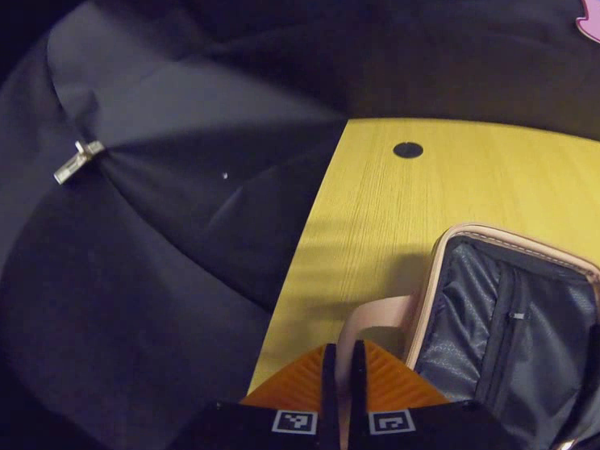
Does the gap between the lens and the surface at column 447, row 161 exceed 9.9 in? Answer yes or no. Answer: Yes.
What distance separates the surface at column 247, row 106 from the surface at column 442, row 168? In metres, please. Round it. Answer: 0.38 m
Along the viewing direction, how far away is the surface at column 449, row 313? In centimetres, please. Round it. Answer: Roughly 16 cm from the viewpoint.
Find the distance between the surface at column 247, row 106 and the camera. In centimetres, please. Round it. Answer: Maybe 45 cm.
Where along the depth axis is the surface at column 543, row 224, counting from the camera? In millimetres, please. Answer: About 229 mm.
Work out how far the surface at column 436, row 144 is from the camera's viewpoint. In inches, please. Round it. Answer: I'd estimate 15 in.
